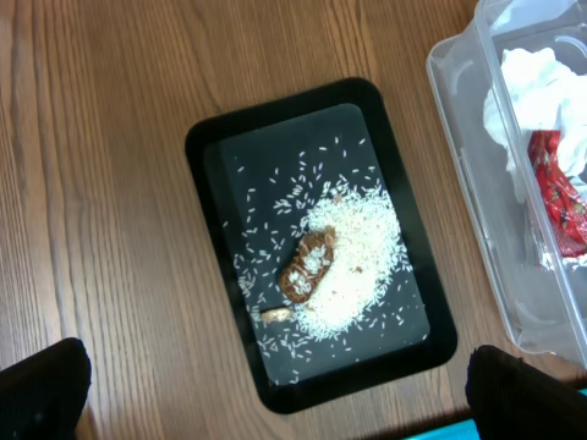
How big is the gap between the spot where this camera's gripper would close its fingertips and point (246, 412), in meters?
0.33

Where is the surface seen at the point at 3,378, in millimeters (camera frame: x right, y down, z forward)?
(-52, 28, 69)

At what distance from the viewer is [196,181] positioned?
0.38 m

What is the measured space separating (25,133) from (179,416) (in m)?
0.32

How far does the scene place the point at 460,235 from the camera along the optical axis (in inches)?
15.85

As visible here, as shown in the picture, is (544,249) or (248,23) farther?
(248,23)

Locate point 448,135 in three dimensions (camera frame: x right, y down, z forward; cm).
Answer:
(15.5, -8.6, 40.5)

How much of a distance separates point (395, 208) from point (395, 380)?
0.17 m

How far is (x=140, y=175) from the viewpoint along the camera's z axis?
38.9 centimetres

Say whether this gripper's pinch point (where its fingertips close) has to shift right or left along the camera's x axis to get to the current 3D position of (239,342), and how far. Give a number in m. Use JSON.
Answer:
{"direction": "left", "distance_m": 0.049}

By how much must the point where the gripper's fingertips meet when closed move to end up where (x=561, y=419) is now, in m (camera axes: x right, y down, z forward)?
(0.049, -0.001, -0.028)

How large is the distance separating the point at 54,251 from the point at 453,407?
1.383ft

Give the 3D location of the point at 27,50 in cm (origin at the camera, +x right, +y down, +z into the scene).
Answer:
(-27.0, -17.2, 39.1)

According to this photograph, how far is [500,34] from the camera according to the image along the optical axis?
393 millimetres

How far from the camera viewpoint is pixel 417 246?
0.39m

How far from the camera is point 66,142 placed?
387 mm

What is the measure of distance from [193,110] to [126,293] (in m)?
0.19

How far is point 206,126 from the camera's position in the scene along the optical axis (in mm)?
374

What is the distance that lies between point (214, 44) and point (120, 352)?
0.32 meters

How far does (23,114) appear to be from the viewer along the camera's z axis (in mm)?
387

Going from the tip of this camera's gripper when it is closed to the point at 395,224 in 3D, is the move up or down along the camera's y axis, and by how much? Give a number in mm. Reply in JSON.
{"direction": "up", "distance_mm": 30}

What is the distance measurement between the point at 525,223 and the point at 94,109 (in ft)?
1.45

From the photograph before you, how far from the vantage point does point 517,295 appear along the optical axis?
0.40 meters
